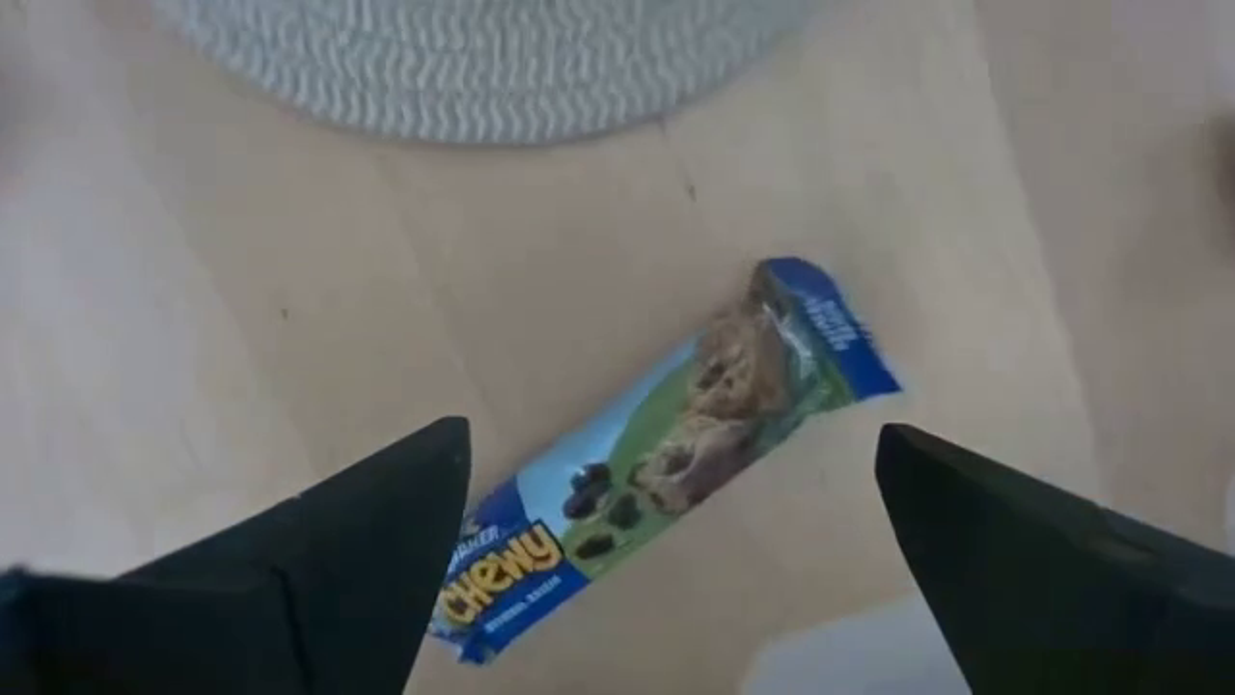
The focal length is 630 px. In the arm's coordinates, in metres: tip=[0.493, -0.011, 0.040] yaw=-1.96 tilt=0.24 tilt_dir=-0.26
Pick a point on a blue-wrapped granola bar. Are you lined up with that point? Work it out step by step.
Blue-wrapped granola bar: at (666, 464)
Where the gripper would land: (666, 412)
Gap right in the image: about 0.000 m
Gap up in the image: about -0.012 m
Image right, in the arm's axes = (cos(yaw), sin(yaw)) = (cos(-1.96), sin(-1.96)) = (-0.379, -0.925)
Image up, in the arm's axes = (-sin(yaw), cos(yaw)) = (0.925, -0.379)
Move = gap right * image right + gap up * image up = 0.000 * (-0.379, -0.925) + (-0.012) * (0.925, -0.379) = (-0.011, 0.005) m
Goal = tip + move = (0.493, -0.011) + (-0.011, 0.005) = (0.482, -0.006) m
Length of the move = sqrt((-0.011)^2 + 0.005^2) = 0.012 m
Lined up (within 0.02 m)? 0.012 < 0.02, so yes
